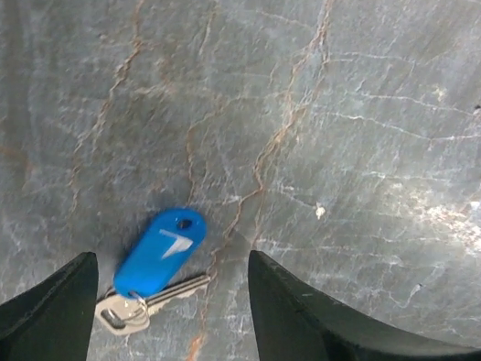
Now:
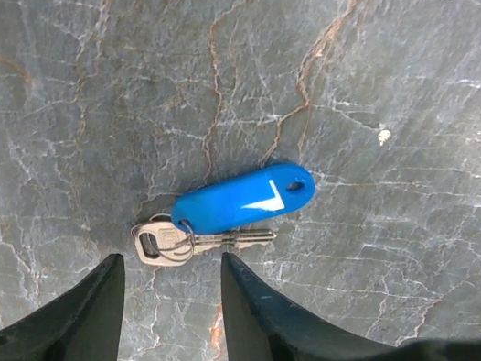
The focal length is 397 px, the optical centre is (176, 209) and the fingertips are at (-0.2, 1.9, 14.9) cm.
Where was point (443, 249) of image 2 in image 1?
[370, 298]
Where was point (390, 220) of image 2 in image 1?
[328, 277]
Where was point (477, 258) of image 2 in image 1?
[396, 305]
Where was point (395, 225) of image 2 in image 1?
[332, 281]
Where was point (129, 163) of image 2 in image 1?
[113, 235]
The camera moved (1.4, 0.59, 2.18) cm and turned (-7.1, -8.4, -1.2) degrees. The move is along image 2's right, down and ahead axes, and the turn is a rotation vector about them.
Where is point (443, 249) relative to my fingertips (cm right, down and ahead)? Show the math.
Match in image 1: (370, 298)
Lens distortion: small
Corrected for the turn = (370, 298) rotated by (7.1, 8.4, 1.2) degrees = (441, 258)
Disparity in y = 258 - 249 = 9 px, too small to triangulate
Depth ≈ 14.0 cm
Right of the camera = (x - centre x) × depth / focal length = (443 - 176) × 14.0 / 397 = 9.4 cm
Down from the camera = (y - centre y) × depth / focal length = (249 - 209) × 14.0 / 397 = 1.4 cm
Offset = (right, down, depth) - fingertips = (9.4, 1.4, 14.0) - (-0.2, 1.9, 14.9) = (9.6, -0.5, -0.9) cm
Is that point where the fingertips would close? no
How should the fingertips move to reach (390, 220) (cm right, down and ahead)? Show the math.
Match in image 1: (328, 277)
Lens distortion: small
Corrected for the turn = (328, 277) rotated by (7.1, 8.4, 1.2) degrees = (395, 234)
Disparity in y = 234 - 220 = 14 px
Pixels from centre = 234 - 209 = 25 px
Depth = (focal length × move down - pixels from centre × move ahead) / disparity = (397 × 0.59 - 25 × 2.18) / 14 = (234.23 - 54.5) / 14 = 179.73 / 14 = 12.8 cm
Right of the camera = (x - centre x) × depth / focal length = (390 - 176) × 12.8 / 397 = 6.9 cm
Down from the camera = (y - centre y) × depth / focal length = (220 - 209) × 12.8 / 397 = 0.4 cm
Offset = (right, down, depth) - fingertips = (6.9, 0.4, 12.8) - (-0.2, 1.9, 14.9) = (7.1, -1.5, -2.1) cm
Is that point where the fingertips would close? no
